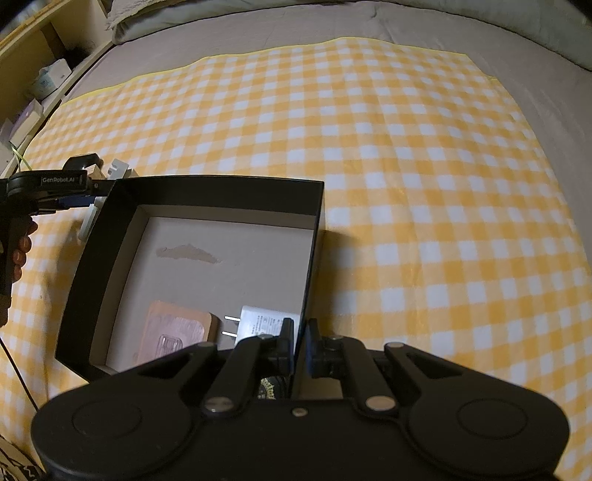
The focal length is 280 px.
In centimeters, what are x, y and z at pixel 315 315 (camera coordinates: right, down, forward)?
(1.1, 4.7, 21.5)

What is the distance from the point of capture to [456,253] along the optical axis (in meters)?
0.221

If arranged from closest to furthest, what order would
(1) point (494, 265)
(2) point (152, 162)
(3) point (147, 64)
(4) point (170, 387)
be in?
(4) point (170, 387) → (1) point (494, 265) → (2) point (152, 162) → (3) point (147, 64)

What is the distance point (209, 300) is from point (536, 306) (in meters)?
0.308

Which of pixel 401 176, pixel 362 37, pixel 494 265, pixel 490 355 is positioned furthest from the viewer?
pixel 362 37

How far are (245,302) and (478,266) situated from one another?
21.0 cm

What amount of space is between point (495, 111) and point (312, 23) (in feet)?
1.396

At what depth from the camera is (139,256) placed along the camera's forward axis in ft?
0.830

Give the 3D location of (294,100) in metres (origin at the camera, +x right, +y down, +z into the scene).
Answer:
(-0.010, -0.207, 0.325)

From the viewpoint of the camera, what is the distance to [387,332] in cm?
20.4

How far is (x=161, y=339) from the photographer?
0.201 metres

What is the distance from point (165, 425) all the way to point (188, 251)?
0.222 metres

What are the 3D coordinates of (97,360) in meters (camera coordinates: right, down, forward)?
(-0.194, 0.098, 0.194)

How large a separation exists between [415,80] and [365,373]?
41.4 centimetres

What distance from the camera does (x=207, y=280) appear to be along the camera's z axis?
0.769 ft

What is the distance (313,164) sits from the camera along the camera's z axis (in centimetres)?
27.6

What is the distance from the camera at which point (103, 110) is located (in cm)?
38.5

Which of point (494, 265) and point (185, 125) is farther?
point (185, 125)

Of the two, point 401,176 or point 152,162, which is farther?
point 152,162

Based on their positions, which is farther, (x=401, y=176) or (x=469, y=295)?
(x=401, y=176)

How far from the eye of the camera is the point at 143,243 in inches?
10.19

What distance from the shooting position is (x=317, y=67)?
351 millimetres

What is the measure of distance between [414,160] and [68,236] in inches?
17.58
